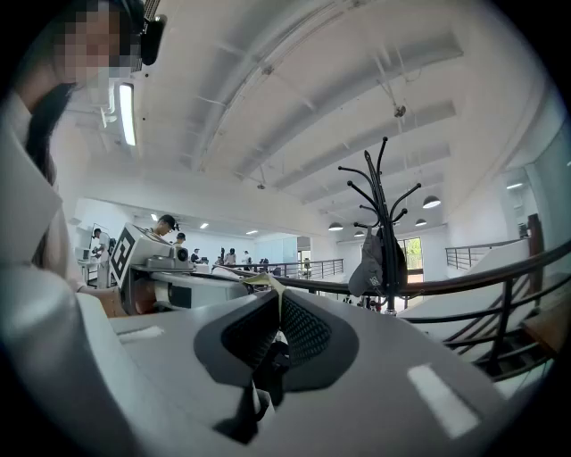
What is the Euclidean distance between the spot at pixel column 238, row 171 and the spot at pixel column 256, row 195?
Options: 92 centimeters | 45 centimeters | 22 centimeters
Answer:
92 centimeters
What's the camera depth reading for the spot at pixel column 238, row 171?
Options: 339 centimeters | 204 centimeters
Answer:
339 centimeters
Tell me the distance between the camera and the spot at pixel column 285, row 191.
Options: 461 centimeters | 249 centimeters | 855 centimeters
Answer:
461 centimeters
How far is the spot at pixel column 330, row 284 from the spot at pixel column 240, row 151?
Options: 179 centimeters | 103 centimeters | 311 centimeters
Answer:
311 centimeters
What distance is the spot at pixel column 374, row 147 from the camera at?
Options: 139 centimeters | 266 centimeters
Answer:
266 centimeters
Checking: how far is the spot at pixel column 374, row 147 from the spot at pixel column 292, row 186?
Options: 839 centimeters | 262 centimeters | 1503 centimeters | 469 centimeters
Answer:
262 centimeters
